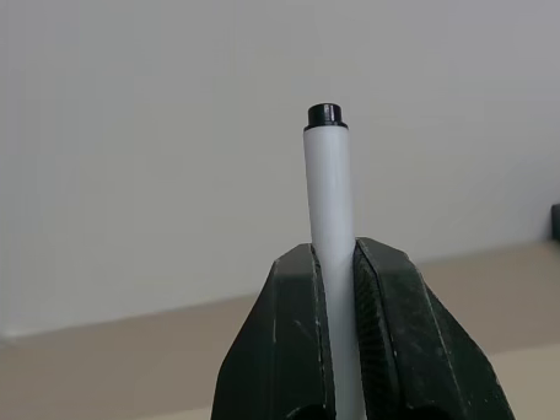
Comparing the spot at (315,319) with the spot at (311,192), the nearer to the camera is the spot at (315,319).
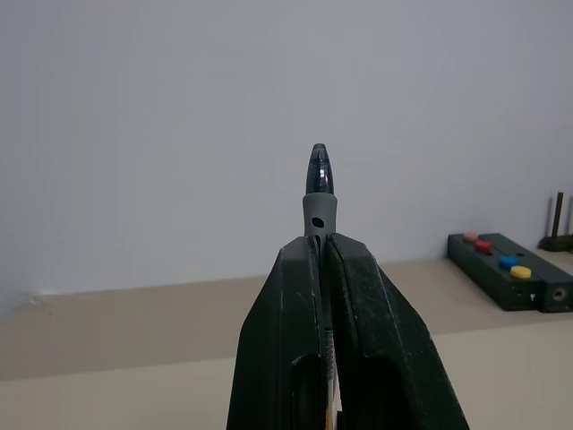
Comparing the spot at (321,167) with the spot at (365,329), the nearer to the camera is the spot at (365,329).
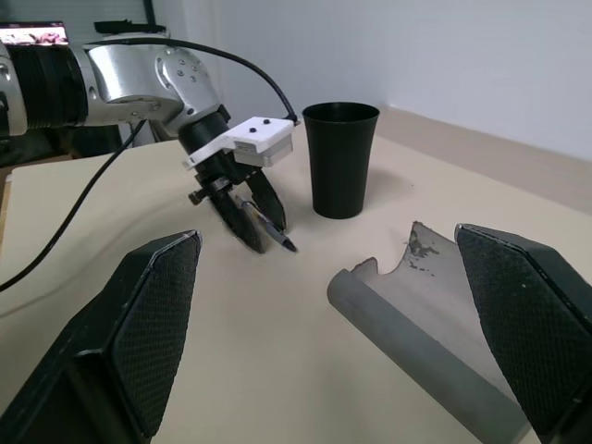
Comparing the spot at (377,244) with the spot at (71,293), the nearer to the camera is the spot at (71,293).
